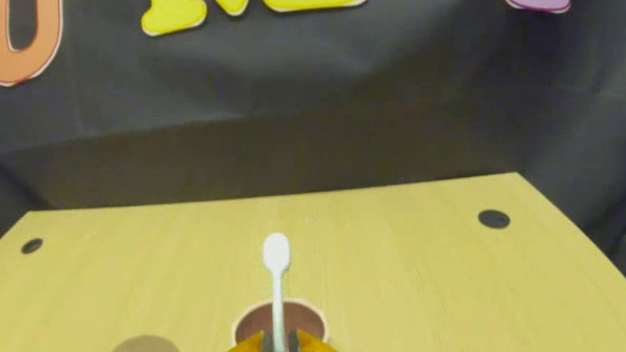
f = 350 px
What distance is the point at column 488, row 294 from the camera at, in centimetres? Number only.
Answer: 34.7
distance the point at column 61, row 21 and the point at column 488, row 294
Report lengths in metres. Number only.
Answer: 0.844
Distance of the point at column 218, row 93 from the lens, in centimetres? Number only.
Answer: 51.0
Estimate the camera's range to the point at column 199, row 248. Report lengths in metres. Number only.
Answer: 0.484
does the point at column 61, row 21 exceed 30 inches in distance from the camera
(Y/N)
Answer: N
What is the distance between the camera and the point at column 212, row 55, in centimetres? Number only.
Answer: 48.2
